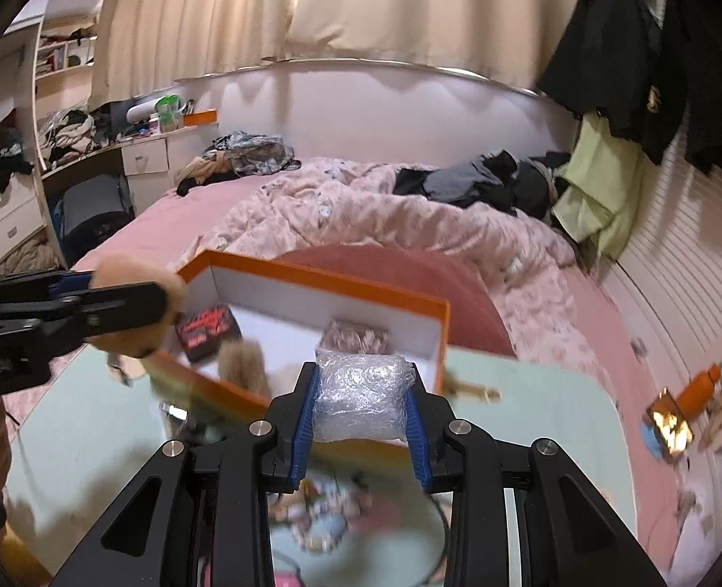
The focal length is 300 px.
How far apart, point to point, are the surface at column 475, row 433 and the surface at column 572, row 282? roughly 97.0 centimetres
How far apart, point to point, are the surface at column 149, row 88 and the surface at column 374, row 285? roughly 196.8 centimetres
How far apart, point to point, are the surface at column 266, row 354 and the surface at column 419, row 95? roughly 130.0 centimetres
